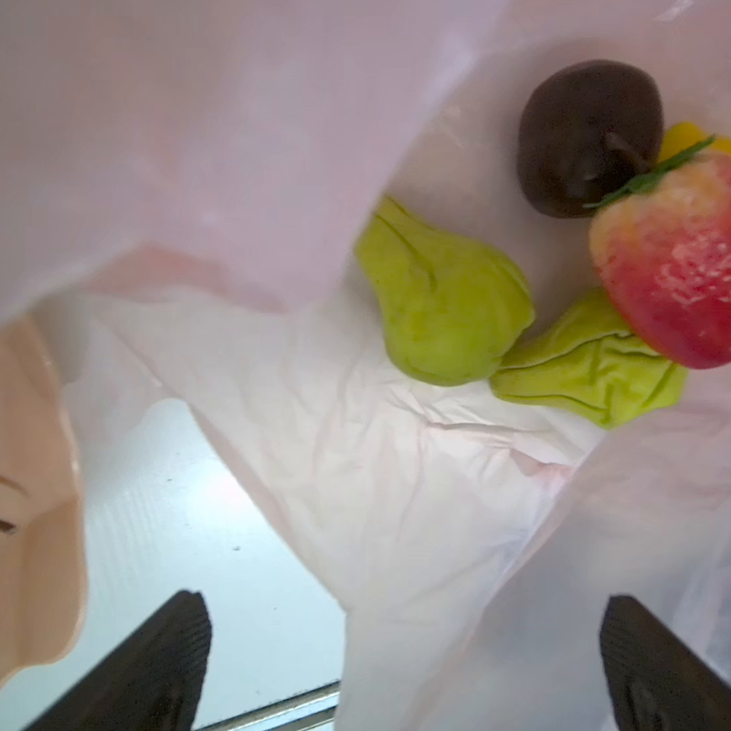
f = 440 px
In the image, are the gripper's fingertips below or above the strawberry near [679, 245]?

Below

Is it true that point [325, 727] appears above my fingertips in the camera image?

No

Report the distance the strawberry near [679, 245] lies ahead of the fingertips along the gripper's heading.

3.7 in

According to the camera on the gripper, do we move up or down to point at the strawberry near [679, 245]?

Up

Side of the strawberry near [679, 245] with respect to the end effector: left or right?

Right

